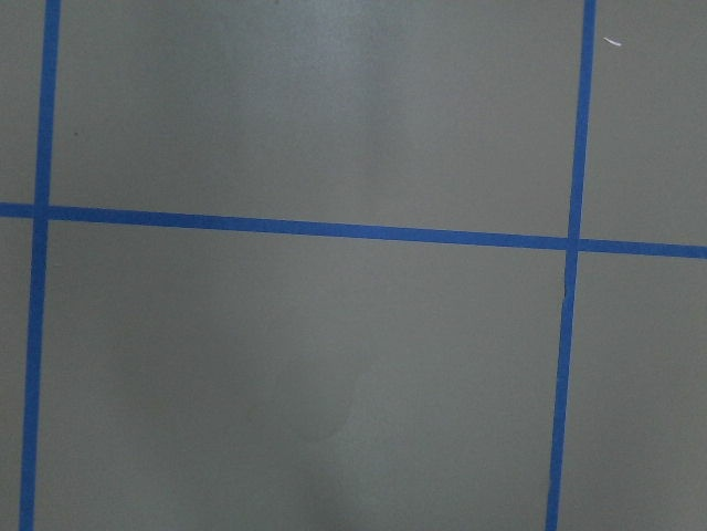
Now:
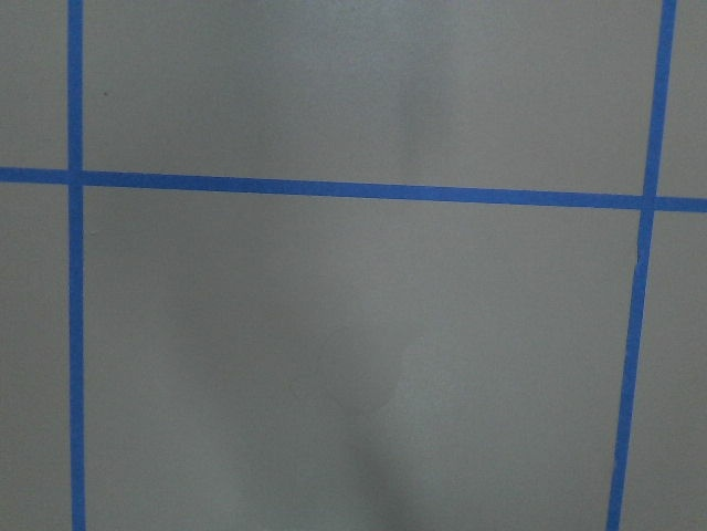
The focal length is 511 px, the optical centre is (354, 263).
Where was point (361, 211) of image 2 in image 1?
[318, 248]
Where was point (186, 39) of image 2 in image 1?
[156, 86]
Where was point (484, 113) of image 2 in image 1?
[429, 162]
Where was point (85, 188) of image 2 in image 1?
[50, 222]
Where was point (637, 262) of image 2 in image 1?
[565, 297]
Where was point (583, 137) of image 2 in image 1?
[516, 186]
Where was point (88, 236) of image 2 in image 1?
[52, 268]
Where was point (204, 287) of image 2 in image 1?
[166, 318]
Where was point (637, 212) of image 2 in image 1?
[564, 253]
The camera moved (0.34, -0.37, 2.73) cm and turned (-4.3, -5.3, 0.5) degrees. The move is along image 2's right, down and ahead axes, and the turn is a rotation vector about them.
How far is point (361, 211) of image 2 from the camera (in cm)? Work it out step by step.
Same point in image 1: (318, 248)
Lens distortion: small
Corrected for the turn = (318, 248) rotated by (4.3, 5.3, -0.5) degrees = (365, 210)
Disparity in x = 365 - 361 = 4 px, too small to triangulate
Depth ≈ 35.9 cm
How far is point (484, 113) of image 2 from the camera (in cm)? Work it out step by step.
Same point in image 1: (429, 162)
Lens distortion: small
Corrected for the turn = (429, 162) rotated by (4.3, 5.3, -0.5) degrees = (479, 118)
Disparity in x = 479 - 484 = -5 px, too small to triangulate
Depth ≈ 35.3 cm
